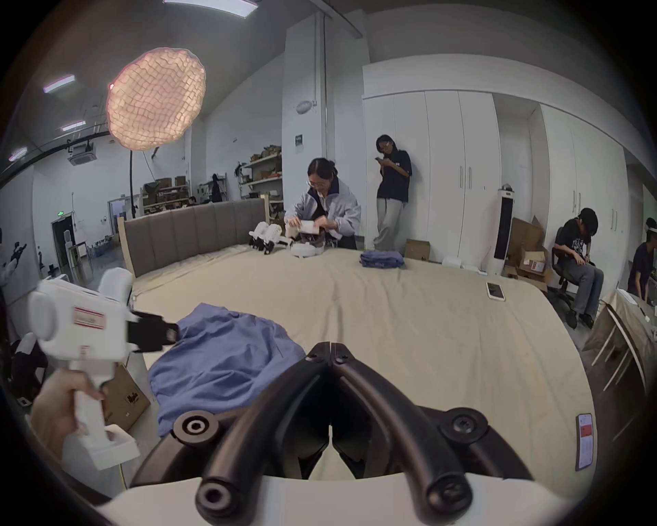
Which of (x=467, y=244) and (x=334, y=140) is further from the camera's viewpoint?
(x=334, y=140)

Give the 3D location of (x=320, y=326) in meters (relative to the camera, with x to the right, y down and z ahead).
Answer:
(-0.023, 0.175, 0.521)

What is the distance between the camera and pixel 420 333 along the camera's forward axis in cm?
46.7

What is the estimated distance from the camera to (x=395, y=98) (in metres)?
1.909

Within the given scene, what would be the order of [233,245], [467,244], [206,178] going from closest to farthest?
[233,245]
[467,244]
[206,178]

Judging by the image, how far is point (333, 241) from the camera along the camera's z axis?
1417 mm

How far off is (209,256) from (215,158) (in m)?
6.590

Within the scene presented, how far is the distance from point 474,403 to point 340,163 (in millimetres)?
3546

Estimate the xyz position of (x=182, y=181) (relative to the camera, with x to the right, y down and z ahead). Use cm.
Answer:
(-530.1, -298.6, 540.0)

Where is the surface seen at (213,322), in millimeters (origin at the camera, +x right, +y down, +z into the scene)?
(-350, 179, 508)

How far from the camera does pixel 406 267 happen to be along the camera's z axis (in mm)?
912

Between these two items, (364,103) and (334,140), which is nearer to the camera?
(364,103)

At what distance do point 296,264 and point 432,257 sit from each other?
202.9 centimetres

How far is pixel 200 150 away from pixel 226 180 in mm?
2146

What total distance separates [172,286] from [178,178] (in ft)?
23.703

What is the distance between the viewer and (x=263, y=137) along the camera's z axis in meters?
4.070

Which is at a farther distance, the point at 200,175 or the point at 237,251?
the point at 200,175

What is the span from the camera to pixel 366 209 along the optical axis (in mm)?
2687

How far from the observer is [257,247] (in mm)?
1303

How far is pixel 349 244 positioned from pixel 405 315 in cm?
94.7

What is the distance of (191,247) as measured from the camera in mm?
1082

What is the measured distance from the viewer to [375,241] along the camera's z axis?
247.3 cm

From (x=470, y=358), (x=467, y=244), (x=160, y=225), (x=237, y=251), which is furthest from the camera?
(x=467, y=244)
